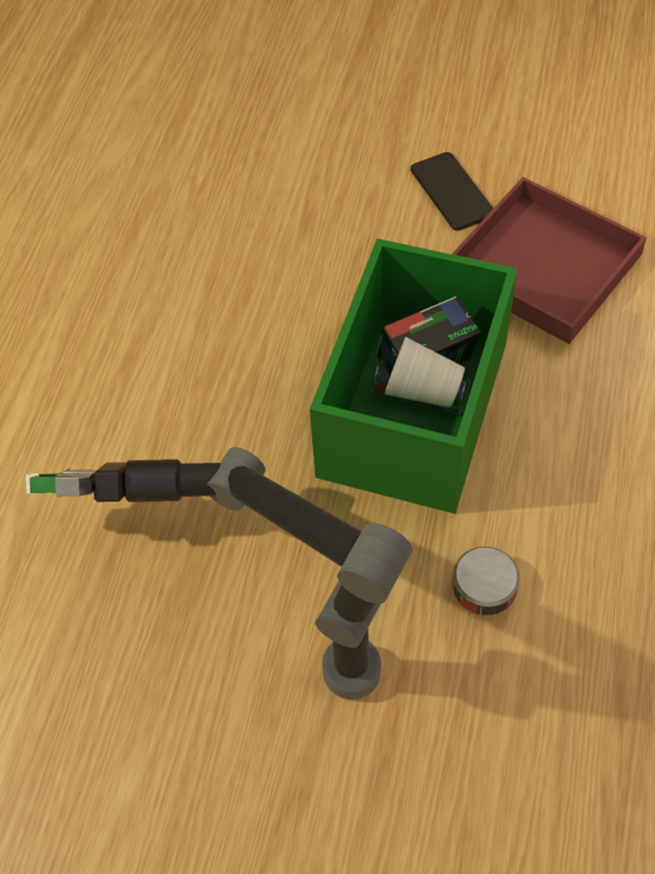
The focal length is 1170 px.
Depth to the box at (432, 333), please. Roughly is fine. Approx. 1.6 m.
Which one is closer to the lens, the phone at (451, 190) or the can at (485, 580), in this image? The can.
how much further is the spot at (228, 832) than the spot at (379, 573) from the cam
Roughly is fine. Approx. 0.2 m.
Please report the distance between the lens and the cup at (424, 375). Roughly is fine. Approx. 1.5 m.
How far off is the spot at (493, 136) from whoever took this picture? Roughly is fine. Approx. 2.0 m.
